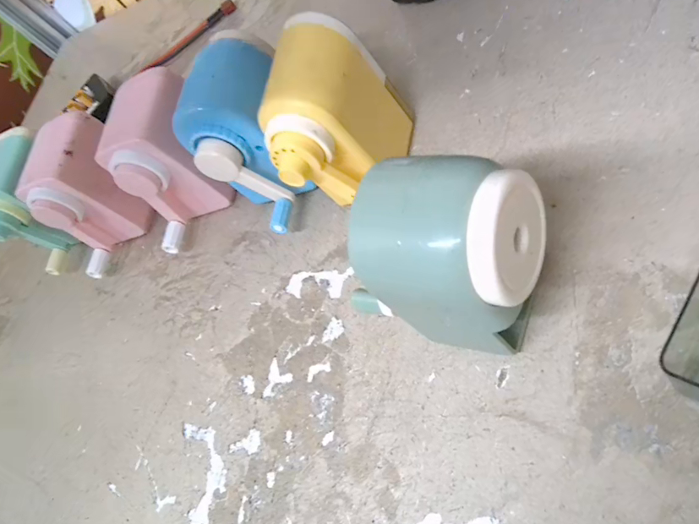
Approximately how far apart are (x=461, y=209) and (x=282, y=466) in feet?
0.586

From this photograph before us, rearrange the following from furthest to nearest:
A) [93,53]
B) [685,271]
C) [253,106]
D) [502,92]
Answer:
[93,53], [253,106], [502,92], [685,271]

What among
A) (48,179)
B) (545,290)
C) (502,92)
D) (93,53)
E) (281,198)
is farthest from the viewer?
(93,53)

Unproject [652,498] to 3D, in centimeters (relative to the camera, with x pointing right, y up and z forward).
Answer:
(11.4, -8.3, 19.2)

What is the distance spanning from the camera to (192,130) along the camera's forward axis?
36.3cm

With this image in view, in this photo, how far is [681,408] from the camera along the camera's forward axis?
0.199 metres

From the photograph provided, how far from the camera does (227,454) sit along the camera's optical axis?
1.109 ft

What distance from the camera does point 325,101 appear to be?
11.92 inches

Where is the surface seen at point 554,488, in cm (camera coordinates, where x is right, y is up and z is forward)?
(8.4, -8.7, 21.6)

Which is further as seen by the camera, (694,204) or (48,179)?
(48,179)

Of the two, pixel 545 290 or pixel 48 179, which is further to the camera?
pixel 48 179

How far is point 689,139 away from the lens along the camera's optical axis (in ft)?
0.810

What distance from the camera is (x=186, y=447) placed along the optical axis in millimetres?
362

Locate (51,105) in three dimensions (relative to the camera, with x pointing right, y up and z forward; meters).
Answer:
(-0.345, 0.170, 0.780)

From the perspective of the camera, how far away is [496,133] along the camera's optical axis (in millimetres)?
323

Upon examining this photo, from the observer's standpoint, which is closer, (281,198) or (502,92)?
(502,92)

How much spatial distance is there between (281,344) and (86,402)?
183mm

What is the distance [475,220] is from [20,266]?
551mm

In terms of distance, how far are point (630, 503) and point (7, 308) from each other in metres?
0.578

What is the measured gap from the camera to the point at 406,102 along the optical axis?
1.255 ft

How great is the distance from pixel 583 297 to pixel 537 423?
5.8 cm

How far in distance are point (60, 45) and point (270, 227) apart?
24.99 inches

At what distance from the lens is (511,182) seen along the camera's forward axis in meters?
0.201
